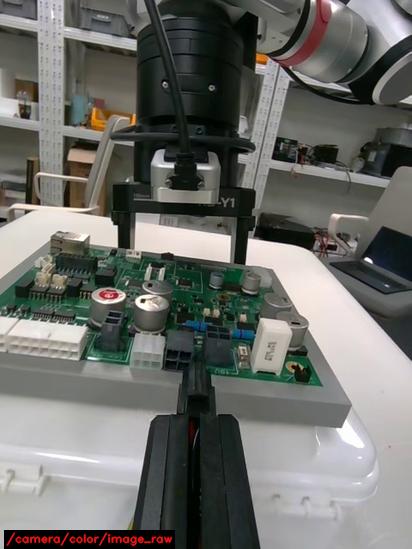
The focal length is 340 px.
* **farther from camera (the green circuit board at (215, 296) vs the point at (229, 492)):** the green circuit board at (215, 296)
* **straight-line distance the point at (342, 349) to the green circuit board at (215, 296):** 12.8 in
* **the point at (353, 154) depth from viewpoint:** 112.9 in
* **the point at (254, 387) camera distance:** 6.0 in
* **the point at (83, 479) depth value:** 6.5 in
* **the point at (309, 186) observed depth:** 112.5 in
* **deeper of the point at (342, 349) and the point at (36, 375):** the point at (342, 349)
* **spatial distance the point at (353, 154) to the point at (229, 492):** 128.2 in
